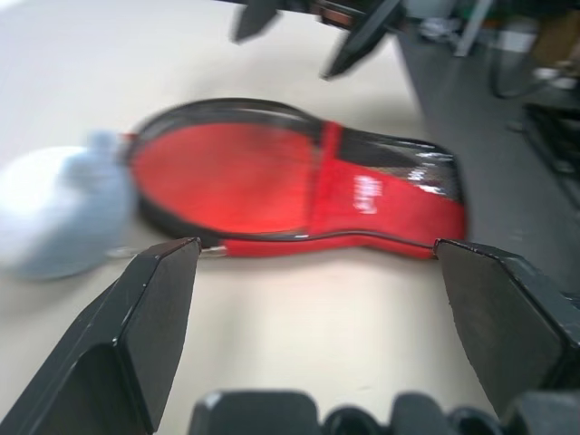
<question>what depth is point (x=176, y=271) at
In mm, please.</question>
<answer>84 mm</answer>
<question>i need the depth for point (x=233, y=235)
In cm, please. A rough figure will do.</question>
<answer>23 cm</answer>
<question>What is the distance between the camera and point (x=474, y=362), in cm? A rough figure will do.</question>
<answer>8 cm</answer>
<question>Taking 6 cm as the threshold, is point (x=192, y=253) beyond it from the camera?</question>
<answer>yes</answer>
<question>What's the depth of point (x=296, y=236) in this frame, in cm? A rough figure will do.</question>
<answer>24 cm</answer>
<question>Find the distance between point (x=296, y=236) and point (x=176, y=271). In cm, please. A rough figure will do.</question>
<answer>16 cm</answer>
